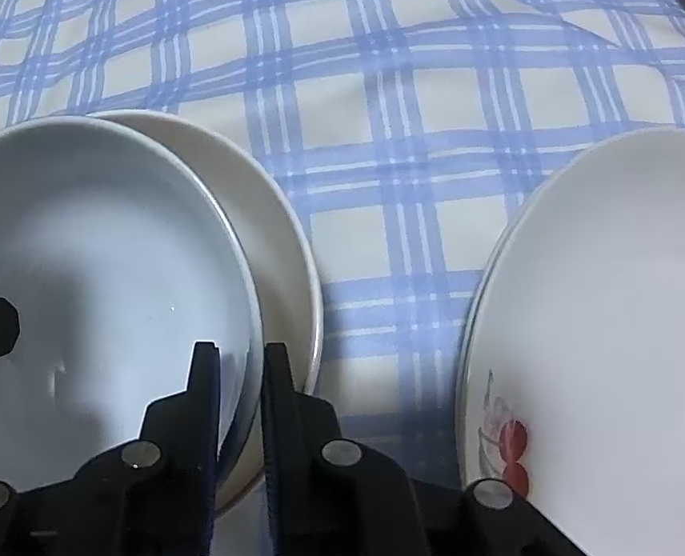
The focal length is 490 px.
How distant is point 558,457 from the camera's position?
151 millimetres

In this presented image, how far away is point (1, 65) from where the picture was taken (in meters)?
0.24

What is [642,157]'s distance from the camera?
0.509ft

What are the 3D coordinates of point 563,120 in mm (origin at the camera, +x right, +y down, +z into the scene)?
(99, -64, 192)

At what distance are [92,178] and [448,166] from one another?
132 mm

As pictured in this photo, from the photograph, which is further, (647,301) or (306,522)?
(647,301)

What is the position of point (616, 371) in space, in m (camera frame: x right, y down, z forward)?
(0.102, 0.036, 0.160)

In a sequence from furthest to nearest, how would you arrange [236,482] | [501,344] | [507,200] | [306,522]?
[507,200]
[501,344]
[236,482]
[306,522]

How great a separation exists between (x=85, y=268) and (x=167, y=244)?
3.1cm

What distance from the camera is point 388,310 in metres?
0.18

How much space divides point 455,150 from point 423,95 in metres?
0.03

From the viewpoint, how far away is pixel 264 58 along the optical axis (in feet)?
0.67

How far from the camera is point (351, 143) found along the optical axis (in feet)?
0.64

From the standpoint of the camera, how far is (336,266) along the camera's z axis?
0.603 feet

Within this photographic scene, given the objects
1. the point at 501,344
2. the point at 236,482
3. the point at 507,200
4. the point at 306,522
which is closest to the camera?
the point at 306,522

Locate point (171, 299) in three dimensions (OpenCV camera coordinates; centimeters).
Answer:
(-5.0, 0.7, 13.8)

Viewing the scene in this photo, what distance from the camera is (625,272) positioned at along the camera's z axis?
6.58 inches

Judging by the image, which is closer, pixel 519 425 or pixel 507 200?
pixel 519 425

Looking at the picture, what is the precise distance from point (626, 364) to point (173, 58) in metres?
0.24

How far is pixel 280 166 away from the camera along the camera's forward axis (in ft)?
0.63

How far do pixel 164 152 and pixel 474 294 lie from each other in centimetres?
12.0

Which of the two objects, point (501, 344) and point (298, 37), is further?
point (298, 37)

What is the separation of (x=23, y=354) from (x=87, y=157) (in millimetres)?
71
